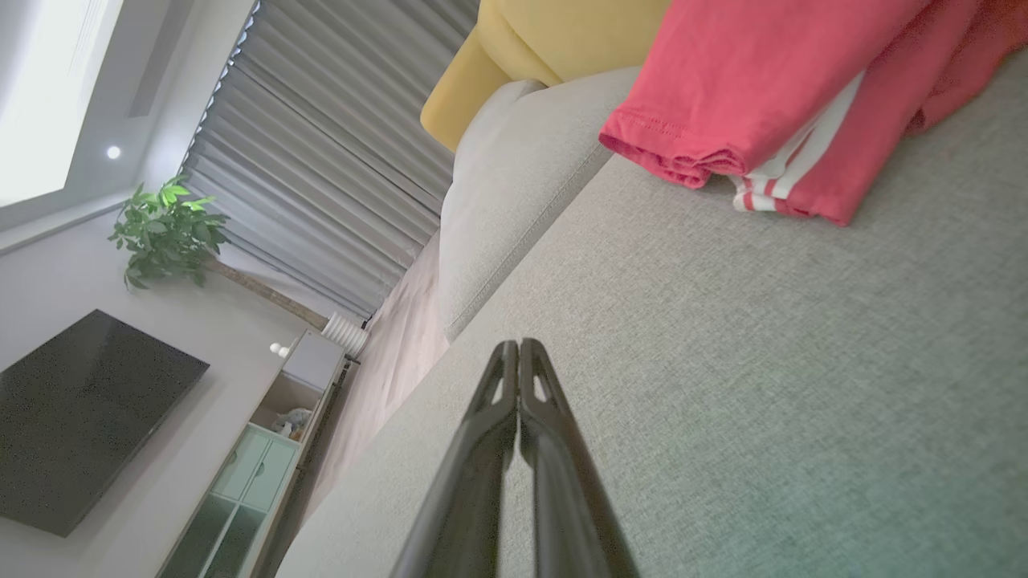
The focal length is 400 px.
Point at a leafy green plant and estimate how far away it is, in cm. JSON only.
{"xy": [164, 234], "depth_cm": 267.9}
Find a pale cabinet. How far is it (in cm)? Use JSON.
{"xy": [272, 449], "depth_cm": 217.4}
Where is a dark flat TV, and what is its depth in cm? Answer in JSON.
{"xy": [79, 417], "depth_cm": 187.5}
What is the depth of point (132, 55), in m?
2.462
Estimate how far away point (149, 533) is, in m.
1.830
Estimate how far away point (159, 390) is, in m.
2.235
